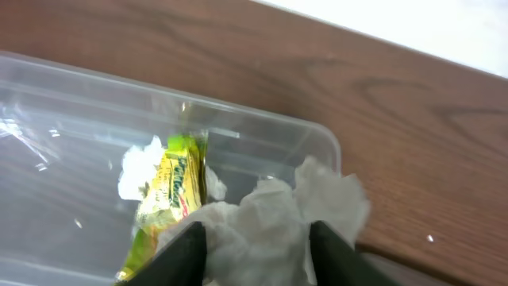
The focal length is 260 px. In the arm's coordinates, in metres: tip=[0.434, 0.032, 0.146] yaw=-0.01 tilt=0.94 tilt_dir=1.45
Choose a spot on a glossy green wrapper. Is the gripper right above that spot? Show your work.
Glossy green wrapper: at (171, 191)
Going straight down, the gripper lands at: (229, 258)
Gap right in the image ≈ -0.048 m
Gap up in the image ≈ 0.043 m
Image right, in the arm's axes = (cos(yaw), sin(yaw)) = (cos(-0.01), sin(-0.01)) = (1.000, -0.010)
Image up, in the arm's axes = (-sin(yaw), cos(yaw)) = (0.010, 1.000)
Move = gap right · image right + gap up · image up = -0.048 · (1.000, -0.010) + 0.043 · (0.010, 1.000) = (-0.048, 0.043) m
New position = tip + move = (0.434, 0.032) + (-0.048, 0.043) = (0.386, 0.075) m
Distance to move = √((-0.048)² + 0.043²) = 0.064 m
Lined up (within 0.02 m)? 0.064 ≥ 0.02, so no
